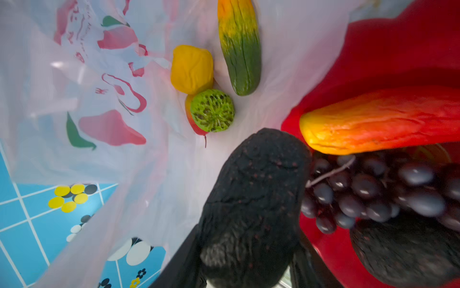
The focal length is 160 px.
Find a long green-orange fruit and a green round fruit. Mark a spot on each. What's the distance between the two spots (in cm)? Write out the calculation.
Long green-orange fruit: pixel (238, 28), depth ≈ 19.8 cm
Green round fruit: pixel (211, 108), depth ≈ 24.8 cm
Difference across the image ≈ 9.2 cm
Depth difference = 24.8 − 19.8 = 5.0 cm
Total distance = √(difference across the image² + depth difference²) = √(9.2² + 5.0²) = 10.5 cm
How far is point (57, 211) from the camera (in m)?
0.432
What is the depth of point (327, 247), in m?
0.187
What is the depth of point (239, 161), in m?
0.083
